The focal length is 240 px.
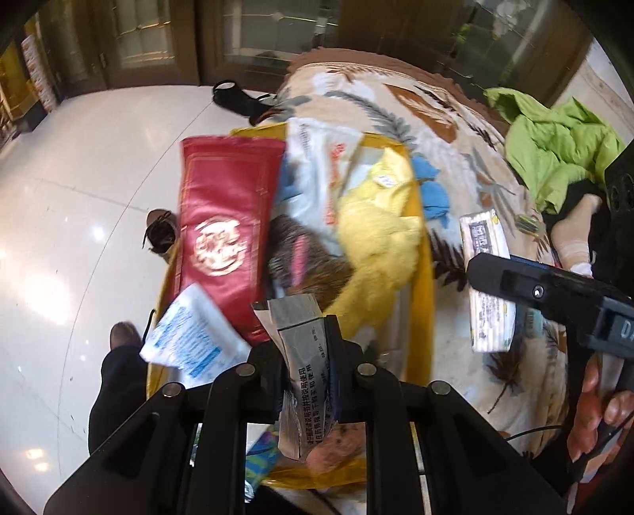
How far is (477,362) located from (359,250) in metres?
0.19

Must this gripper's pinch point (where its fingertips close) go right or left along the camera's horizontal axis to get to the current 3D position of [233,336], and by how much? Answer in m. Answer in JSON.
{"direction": "left", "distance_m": 0.047}

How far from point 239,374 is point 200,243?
0.10 m

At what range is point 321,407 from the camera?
8.6 centimetres

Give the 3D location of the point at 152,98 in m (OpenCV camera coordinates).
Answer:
(-0.803, -0.853, 0.888)

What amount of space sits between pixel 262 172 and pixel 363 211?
0.08 metres

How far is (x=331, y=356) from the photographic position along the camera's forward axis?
0.09 m

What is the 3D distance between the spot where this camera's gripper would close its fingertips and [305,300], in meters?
0.04

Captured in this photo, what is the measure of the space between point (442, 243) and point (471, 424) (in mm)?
233

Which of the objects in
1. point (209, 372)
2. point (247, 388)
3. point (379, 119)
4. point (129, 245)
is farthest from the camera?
point (129, 245)

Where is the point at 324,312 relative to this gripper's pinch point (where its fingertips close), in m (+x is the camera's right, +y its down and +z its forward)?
(0.012, -0.003, 0.017)

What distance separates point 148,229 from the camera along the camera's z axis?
1.630 feet

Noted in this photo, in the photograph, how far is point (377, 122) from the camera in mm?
295

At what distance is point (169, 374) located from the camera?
0.15 m

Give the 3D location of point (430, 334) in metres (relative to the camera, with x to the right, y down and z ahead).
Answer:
(0.086, 0.052, 0.147)

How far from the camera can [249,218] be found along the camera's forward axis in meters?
0.16

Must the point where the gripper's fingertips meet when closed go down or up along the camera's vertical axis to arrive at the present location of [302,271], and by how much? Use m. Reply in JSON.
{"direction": "up", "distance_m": 0.027}

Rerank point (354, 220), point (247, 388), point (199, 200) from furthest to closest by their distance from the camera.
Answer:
point (354, 220)
point (199, 200)
point (247, 388)

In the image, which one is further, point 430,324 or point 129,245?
point 129,245

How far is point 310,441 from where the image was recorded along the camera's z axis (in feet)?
0.27

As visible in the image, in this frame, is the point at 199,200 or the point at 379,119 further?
the point at 379,119

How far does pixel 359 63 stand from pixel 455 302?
485 millimetres

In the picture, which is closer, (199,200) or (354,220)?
(199,200)

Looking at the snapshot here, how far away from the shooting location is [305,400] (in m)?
0.08

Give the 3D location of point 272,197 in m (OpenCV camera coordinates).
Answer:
(-0.023, -0.043, 0.164)

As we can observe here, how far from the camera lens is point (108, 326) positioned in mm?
498

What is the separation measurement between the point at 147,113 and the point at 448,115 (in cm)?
121.9
